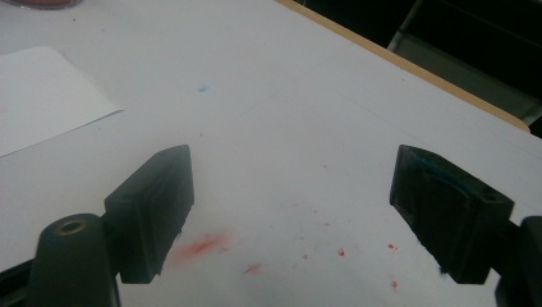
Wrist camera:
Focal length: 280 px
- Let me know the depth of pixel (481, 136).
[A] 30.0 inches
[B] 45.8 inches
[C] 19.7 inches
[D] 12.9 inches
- [D] 12.9 inches
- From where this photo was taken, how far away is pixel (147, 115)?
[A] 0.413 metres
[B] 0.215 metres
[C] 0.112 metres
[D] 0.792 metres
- [B] 0.215 metres
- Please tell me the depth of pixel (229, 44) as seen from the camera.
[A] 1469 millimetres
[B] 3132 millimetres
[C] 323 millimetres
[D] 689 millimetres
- [C] 323 millimetres
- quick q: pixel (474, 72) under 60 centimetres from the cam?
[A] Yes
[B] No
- [B] No
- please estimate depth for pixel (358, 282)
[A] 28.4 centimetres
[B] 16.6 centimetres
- [B] 16.6 centimetres
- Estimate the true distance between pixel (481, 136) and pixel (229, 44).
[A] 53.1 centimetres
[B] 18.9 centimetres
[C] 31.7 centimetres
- [C] 31.7 centimetres
